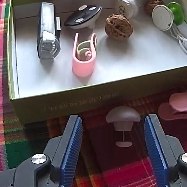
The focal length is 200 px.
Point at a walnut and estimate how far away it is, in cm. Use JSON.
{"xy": [118, 26], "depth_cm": 21.0}
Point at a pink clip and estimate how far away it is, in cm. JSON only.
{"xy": [83, 57], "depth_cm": 18.8}
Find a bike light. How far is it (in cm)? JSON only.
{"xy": [48, 31], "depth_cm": 17.8}
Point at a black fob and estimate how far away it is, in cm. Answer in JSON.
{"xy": [82, 15], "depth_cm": 21.6}
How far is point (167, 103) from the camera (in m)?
0.165
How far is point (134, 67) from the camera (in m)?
0.204
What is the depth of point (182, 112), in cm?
15.7
